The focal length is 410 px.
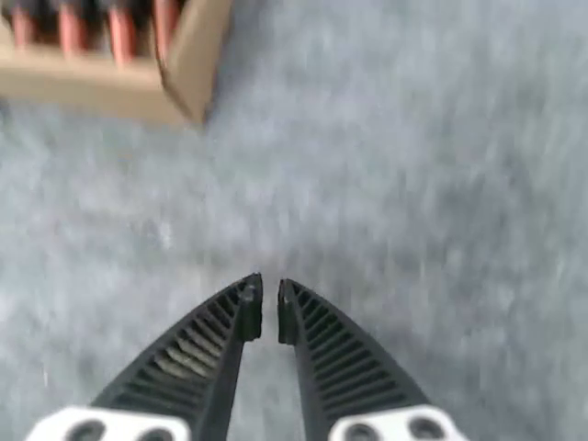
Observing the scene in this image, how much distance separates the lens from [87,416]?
74mm

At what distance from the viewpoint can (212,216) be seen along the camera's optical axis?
0.155m

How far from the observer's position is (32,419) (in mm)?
142

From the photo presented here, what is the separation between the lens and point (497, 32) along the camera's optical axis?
16.3 cm

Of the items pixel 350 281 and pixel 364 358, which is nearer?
pixel 364 358

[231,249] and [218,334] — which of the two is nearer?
[218,334]

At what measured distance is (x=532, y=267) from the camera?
0.144 m

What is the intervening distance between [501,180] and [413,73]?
0.174ft

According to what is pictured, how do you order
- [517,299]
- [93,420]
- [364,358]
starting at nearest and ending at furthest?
[93,420] < [364,358] < [517,299]

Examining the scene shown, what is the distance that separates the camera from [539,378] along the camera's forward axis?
0.137 meters

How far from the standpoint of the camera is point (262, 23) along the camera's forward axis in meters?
0.171

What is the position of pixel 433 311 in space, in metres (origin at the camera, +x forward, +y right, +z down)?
(0.143, 0.045, 0.031)

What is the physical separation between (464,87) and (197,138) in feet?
0.344

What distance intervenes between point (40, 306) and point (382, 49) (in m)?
0.162

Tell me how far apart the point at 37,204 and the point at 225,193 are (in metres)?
0.073

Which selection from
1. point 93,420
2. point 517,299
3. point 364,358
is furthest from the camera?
point 517,299

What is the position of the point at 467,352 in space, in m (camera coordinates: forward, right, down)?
(0.140, 0.055, 0.044)

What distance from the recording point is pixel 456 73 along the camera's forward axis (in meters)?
0.161

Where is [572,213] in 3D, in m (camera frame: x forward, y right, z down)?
(0.147, 0.095, -0.003)

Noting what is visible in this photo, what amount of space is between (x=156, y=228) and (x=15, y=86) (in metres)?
0.070

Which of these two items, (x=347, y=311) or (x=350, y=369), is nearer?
(x=350, y=369)

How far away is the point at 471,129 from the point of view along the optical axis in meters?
0.156

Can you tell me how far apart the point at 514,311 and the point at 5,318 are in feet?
0.592
